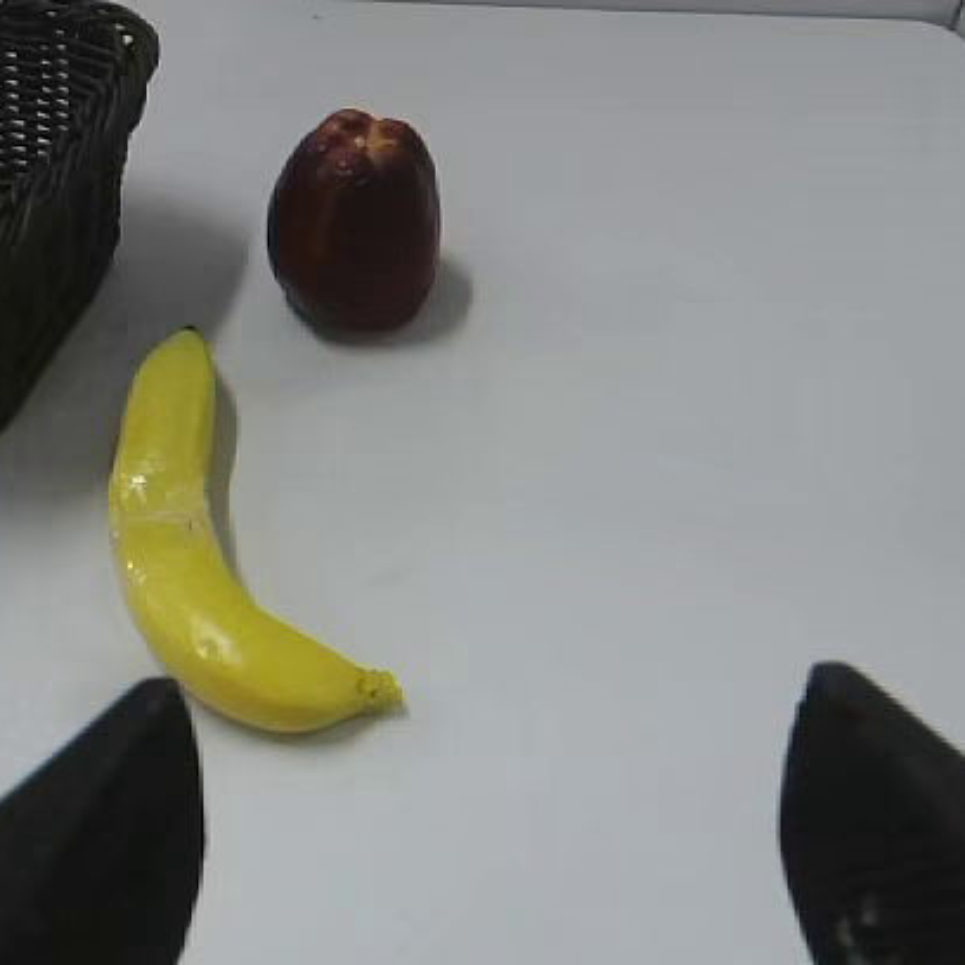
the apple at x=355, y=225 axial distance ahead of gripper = 37.0 cm
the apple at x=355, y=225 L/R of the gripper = left
